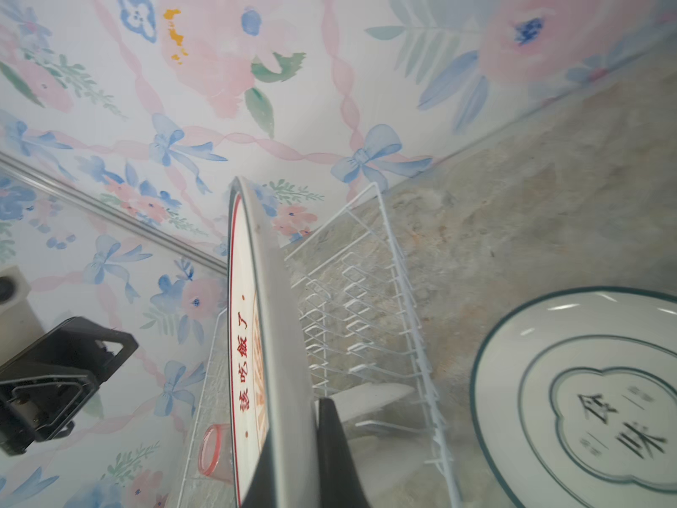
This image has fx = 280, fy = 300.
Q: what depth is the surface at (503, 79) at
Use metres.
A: ~0.393 m
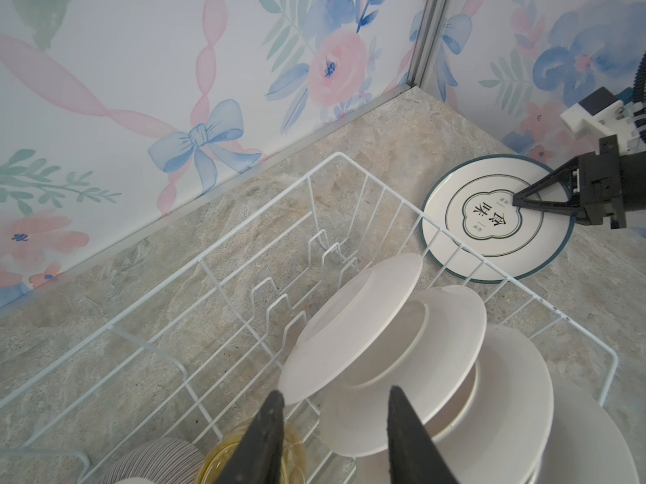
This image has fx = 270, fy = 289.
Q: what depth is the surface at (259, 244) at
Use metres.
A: ~0.402 m
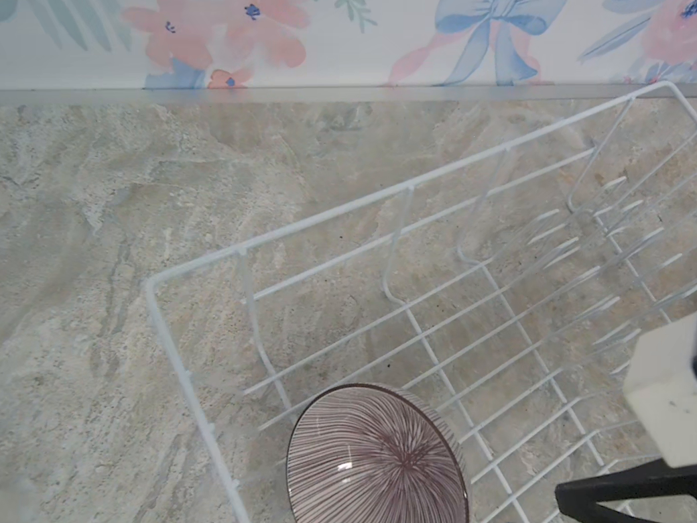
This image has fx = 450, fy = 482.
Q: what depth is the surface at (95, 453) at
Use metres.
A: ~0.296 m
